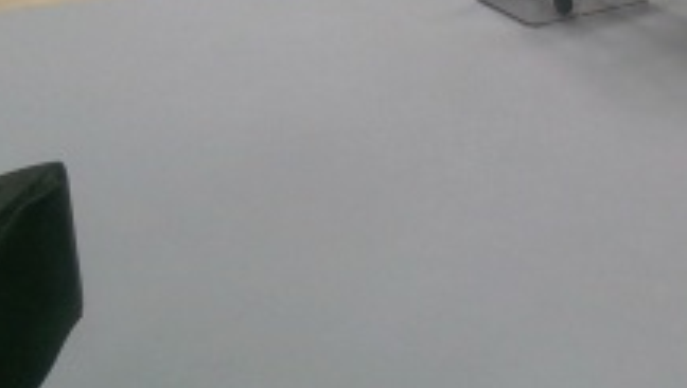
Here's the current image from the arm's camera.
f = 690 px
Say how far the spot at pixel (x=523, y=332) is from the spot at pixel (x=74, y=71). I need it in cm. Roughly 25.7 centimetres
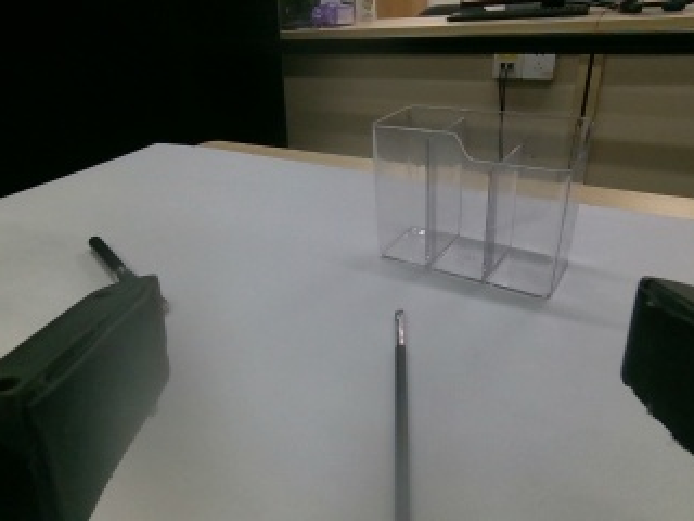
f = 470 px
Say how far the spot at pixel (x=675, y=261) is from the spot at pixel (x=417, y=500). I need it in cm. Roughly 25.7 centimetres
